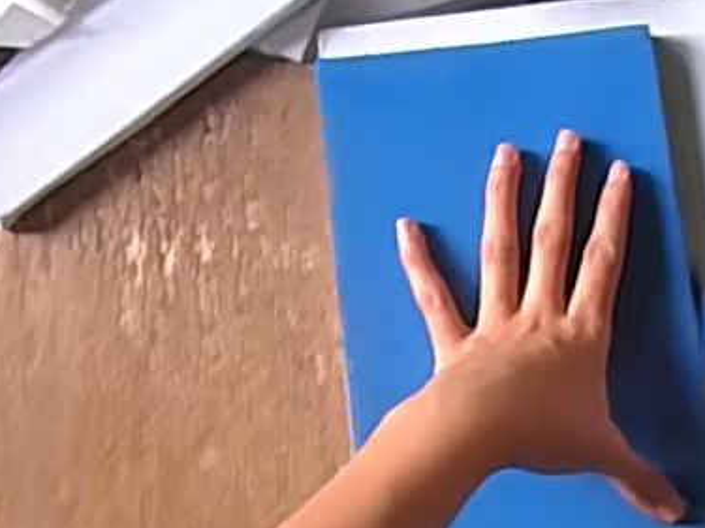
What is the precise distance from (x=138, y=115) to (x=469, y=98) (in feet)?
0.505

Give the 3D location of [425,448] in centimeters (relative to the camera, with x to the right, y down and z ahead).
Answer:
(2.4, 5.9, 36.0)

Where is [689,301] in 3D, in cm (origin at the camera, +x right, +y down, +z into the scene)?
(14.4, 1.6, 46.5)

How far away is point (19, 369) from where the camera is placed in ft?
1.732

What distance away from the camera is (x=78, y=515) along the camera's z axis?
51.2cm

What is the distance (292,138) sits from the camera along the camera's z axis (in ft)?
1.747

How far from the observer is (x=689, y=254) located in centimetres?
48.3

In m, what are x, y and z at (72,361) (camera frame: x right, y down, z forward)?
(-0.119, 0.043, 0.524)

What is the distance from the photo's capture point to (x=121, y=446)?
516 mm

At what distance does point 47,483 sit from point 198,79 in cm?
19.1

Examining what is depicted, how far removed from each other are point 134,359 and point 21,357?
0.161ft

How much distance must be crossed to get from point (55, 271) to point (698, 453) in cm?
29.4

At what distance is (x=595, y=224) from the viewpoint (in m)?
0.468

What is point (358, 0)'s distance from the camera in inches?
23.04

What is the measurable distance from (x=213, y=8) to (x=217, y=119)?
51 mm

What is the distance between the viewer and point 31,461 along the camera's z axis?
520 millimetres

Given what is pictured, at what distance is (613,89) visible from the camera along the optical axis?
489mm

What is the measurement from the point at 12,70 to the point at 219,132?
94 mm
